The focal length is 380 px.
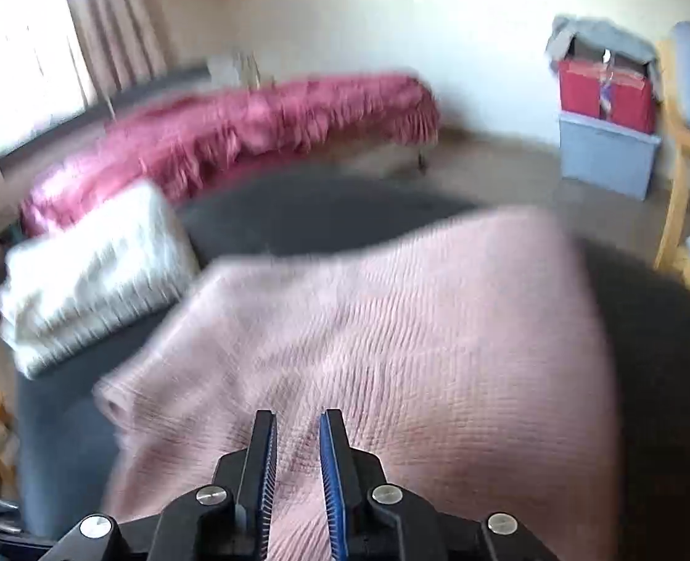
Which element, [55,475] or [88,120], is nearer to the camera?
[55,475]

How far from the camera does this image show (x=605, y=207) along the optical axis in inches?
58.09

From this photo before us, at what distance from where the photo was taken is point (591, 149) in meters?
1.563

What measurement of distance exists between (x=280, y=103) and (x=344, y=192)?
914 mm

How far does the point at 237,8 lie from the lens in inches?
107.32

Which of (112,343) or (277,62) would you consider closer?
(112,343)

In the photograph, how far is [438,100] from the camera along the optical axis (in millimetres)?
2358

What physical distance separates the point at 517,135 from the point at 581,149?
23.87 inches

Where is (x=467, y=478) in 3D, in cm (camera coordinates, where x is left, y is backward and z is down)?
(-5.0, -12.7, 7.4)

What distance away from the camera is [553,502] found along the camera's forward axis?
114mm

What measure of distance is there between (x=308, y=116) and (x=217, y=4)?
2704mm

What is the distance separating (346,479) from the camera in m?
0.078

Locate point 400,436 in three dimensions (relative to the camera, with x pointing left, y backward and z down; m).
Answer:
(-0.025, -0.148, 0.064)

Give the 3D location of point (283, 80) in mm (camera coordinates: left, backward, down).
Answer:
(483, -3032, -1802)

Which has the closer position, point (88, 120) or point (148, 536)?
point (148, 536)

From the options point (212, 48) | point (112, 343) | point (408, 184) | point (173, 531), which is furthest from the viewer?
point (212, 48)

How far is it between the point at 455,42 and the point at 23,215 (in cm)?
286.9

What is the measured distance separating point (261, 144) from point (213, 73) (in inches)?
96.65

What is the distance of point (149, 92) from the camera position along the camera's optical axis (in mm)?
2434

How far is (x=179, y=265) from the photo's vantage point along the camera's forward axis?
0.339 metres

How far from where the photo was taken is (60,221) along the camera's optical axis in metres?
0.930

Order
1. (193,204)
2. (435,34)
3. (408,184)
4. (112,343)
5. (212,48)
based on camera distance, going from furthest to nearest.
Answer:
(212,48) > (435,34) > (193,204) > (408,184) > (112,343)

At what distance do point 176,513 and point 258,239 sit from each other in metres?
0.365
